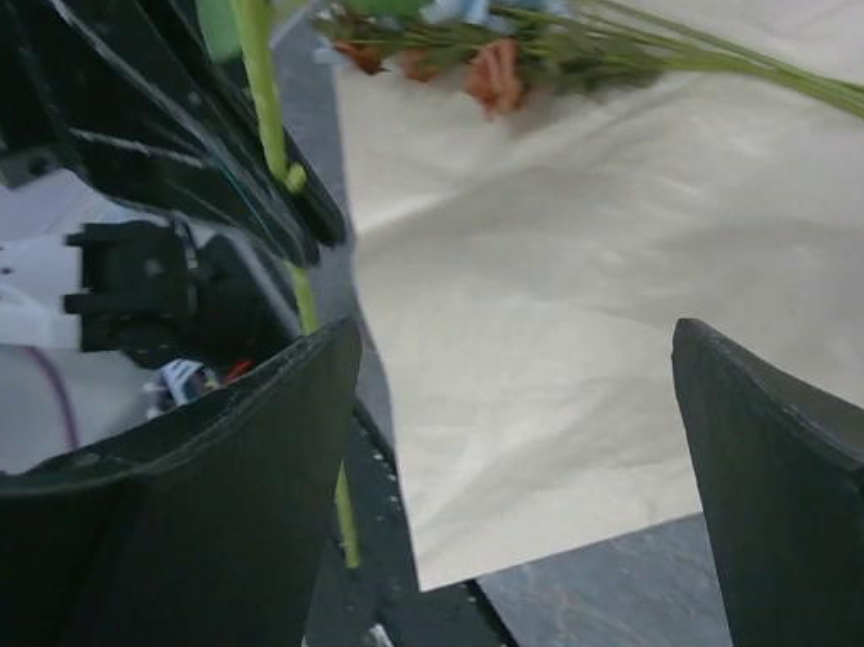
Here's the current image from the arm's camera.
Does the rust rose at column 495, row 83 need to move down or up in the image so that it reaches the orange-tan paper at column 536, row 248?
down
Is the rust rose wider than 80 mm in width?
no
